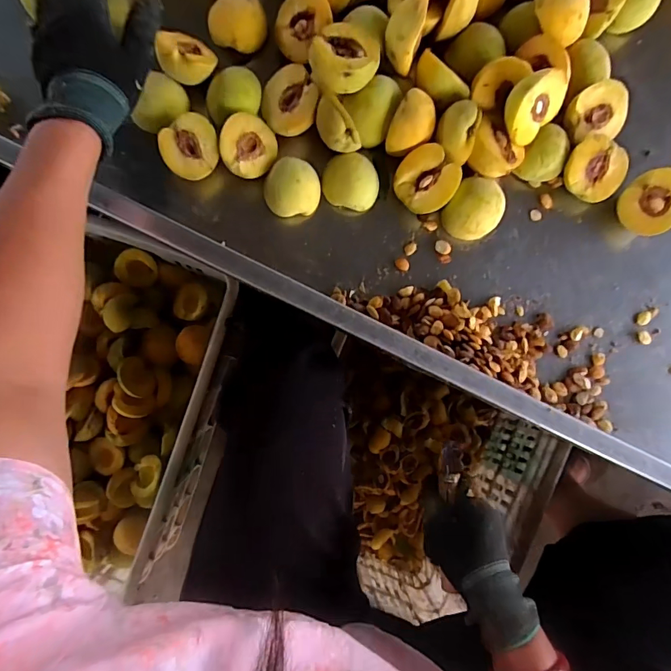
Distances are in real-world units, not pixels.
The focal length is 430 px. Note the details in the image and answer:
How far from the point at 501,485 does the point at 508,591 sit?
32.8 cm

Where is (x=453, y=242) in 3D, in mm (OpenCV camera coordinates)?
(123, -96, 472)

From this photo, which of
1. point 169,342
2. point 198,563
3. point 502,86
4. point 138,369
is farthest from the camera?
point 169,342

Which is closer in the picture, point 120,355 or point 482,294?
point 482,294

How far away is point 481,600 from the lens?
0.363 m

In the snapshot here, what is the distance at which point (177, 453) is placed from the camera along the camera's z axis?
1.785ft

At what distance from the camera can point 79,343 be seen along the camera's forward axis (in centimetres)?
59.7

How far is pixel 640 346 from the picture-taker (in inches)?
18.95

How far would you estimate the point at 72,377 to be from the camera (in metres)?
0.574

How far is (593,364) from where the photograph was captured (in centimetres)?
47.4

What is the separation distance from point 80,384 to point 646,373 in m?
0.698

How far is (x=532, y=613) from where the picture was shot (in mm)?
364

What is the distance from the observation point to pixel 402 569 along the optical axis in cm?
77.8

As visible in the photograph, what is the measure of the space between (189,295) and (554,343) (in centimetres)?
48.1

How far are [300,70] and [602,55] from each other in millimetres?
303

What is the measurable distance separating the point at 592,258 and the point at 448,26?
0.279m

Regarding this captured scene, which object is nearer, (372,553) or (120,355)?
(120,355)

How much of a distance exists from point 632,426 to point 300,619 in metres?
0.396

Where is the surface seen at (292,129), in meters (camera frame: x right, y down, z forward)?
(-0.045, -0.205, 0.443)

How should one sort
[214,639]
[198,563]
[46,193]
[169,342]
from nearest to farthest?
[214,639] < [46,193] < [198,563] < [169,342]

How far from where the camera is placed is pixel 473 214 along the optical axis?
449mm

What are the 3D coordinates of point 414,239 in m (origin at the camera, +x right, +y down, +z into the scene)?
(0.082, -0.100, 0.469)

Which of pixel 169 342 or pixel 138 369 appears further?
pixel 169 342
